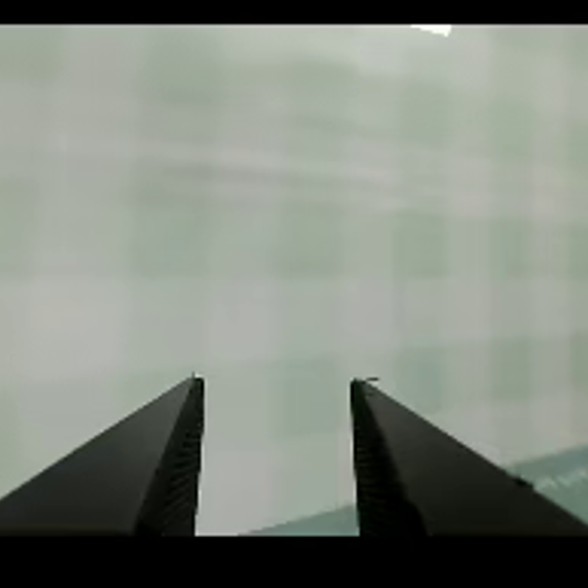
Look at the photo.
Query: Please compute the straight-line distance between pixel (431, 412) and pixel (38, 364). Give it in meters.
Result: I'd say 0.213 meters.
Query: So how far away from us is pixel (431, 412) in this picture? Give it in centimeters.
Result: I'd say 39.8 centimeters.
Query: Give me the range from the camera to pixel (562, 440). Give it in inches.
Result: 18.3 inches or so.
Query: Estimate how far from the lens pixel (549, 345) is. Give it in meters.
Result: Roughly 0.464 meters from the viewpoint.
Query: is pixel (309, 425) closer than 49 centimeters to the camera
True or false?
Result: true
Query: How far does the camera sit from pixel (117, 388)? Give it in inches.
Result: It's 11.6 inches away.
